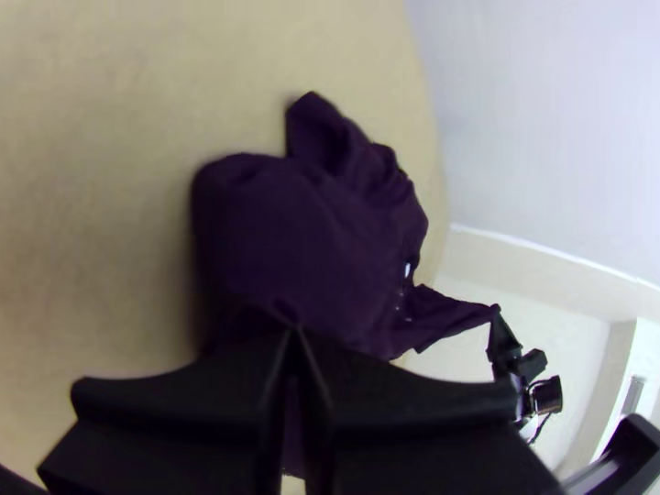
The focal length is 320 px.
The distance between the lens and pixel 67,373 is 0.10 meters.
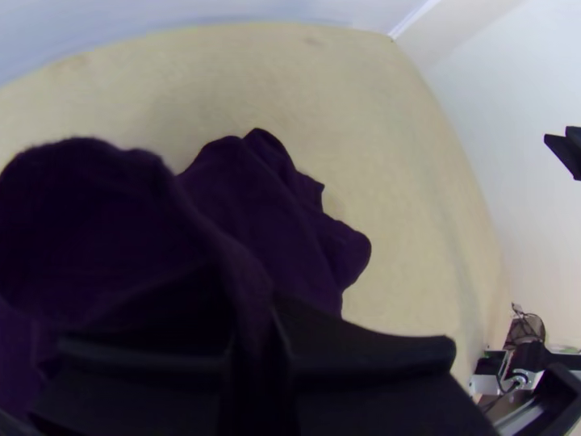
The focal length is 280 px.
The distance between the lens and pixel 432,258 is 0.34 meters.
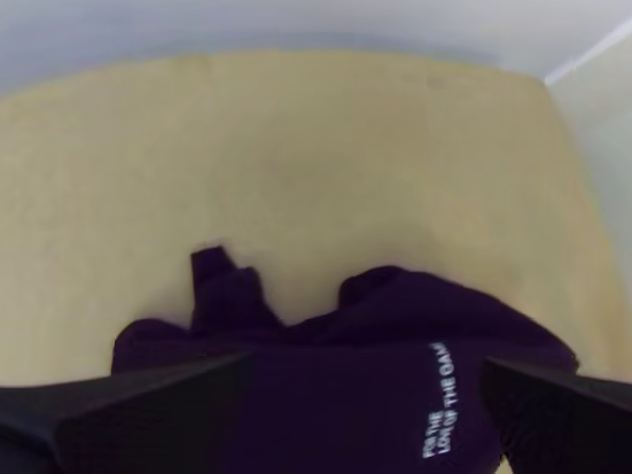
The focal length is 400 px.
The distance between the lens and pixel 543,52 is 0.69 meters.
